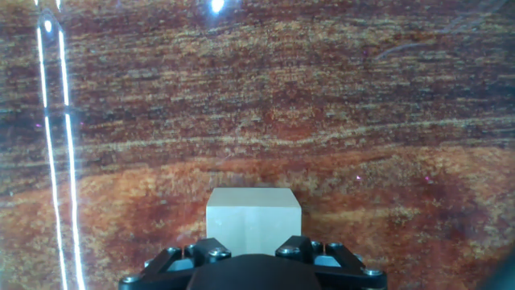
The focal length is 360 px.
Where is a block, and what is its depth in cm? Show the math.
Position in the image: (253, 214)
Opposite edges: (207, 221), (300, 221)
Apparent size = 300 - 207 = 93 px
Actual size ≈ 4.7 cm
Distance = focal length · actual size / apparent size = 360 · 4.7 / 93 = 18.2 cm
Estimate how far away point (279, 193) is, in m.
0.22
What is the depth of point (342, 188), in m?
0.29
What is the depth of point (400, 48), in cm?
28.6
